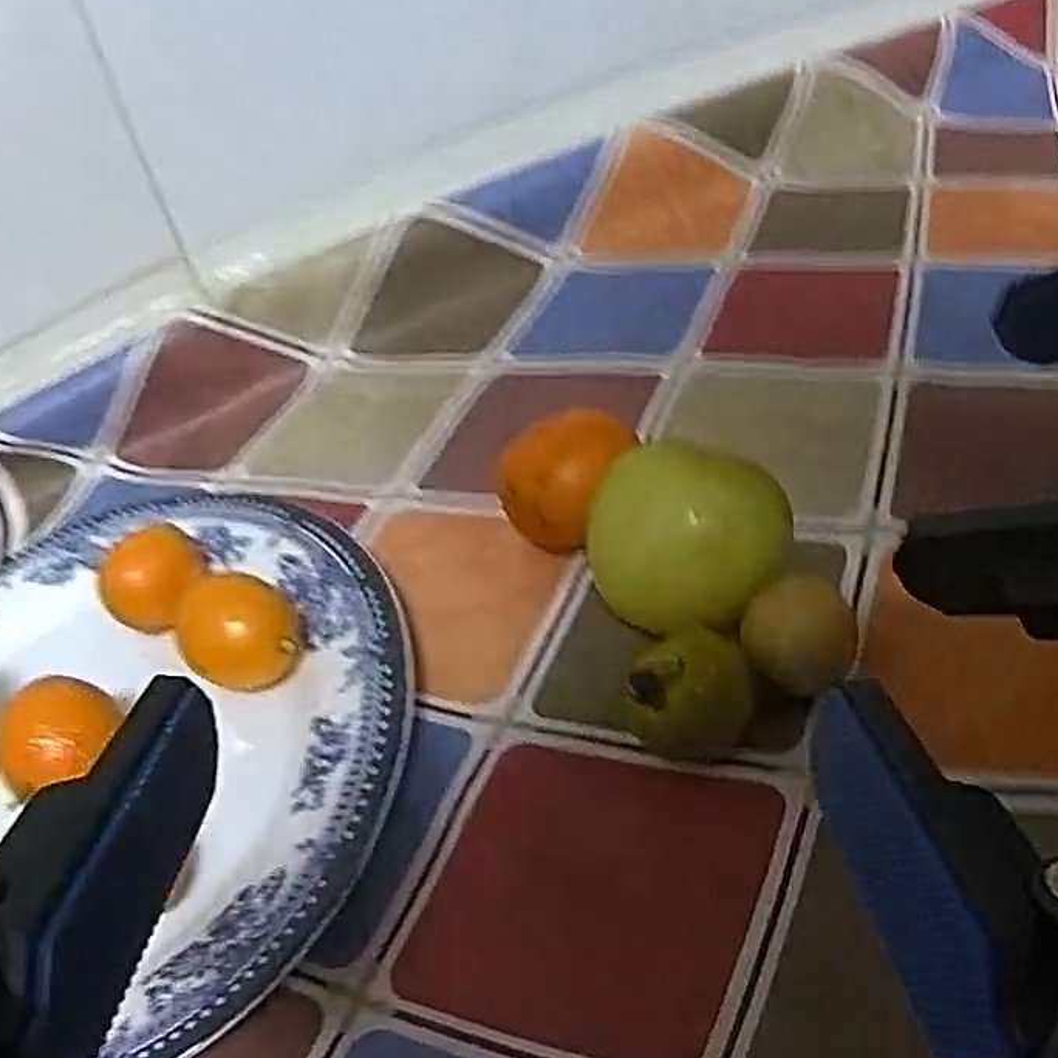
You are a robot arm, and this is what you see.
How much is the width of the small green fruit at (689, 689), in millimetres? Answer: Somewhere near 29 millimetres.
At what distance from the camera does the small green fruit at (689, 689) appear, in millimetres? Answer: It's roughly 192 millimetres from the lens.
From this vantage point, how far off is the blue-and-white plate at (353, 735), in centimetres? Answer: It's roughly 22.0 centimetres from the lens.
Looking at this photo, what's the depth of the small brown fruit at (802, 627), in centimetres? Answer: Approximately 19.7 centimetres.
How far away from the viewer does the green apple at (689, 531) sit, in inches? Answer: Looks like 8.3 inches.
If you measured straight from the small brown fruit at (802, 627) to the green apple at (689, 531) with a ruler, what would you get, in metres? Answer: roughly 0.033 metres
